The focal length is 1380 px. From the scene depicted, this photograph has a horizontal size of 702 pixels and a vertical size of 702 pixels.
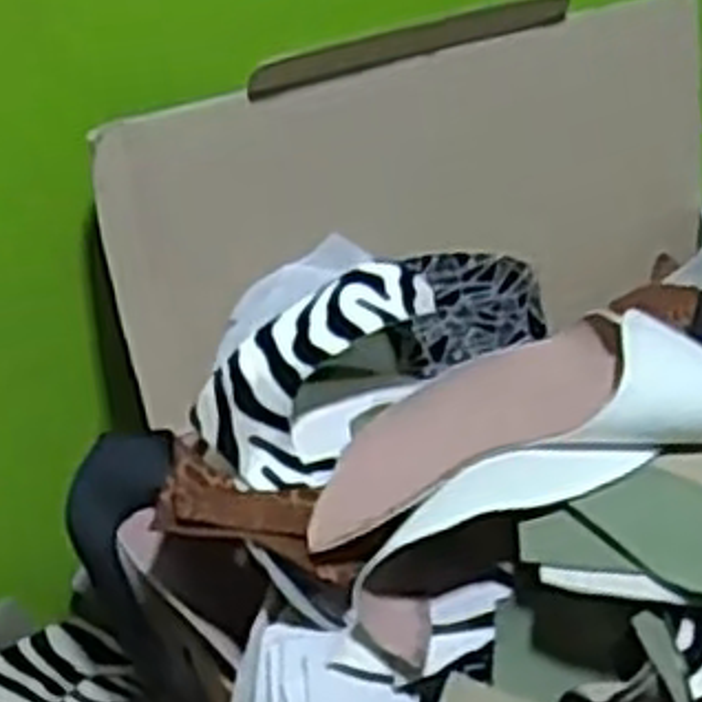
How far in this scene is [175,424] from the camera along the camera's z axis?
2.041ft

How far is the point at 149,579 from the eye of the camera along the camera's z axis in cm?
58.5

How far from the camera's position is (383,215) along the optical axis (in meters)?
0.653

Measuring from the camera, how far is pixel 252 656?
1.806ft

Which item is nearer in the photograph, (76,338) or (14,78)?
(14,78)

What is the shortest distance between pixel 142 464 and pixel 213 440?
45 millimetres

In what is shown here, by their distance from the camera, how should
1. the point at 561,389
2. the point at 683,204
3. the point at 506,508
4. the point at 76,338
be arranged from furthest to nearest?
the point at 683,204 → the point at 76,338 → the point at 561,389 → the point at 506,508

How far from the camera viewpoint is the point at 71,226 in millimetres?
613

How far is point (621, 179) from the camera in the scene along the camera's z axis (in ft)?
2.291

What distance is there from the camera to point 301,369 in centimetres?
60.1

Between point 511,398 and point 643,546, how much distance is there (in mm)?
105

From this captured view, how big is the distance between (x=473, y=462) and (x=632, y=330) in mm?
85

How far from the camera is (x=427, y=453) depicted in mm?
561

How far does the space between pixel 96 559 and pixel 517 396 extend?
0.662 ft

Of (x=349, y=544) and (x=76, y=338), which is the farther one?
(x=76, y=338)

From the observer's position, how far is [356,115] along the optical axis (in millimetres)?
631

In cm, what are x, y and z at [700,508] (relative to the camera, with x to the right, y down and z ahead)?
(13.1, 5.9, 50.7)

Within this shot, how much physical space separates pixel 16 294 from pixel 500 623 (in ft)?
0.858

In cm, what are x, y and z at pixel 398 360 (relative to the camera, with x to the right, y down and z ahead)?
(2.3, 0.5, 66.2)

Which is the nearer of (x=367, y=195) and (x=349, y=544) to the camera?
(x=349, y=544)

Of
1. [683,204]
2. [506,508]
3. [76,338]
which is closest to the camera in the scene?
[506,508]

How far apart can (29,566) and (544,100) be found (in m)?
0.348

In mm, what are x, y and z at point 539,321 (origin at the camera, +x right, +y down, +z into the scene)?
(95, -15, 694)
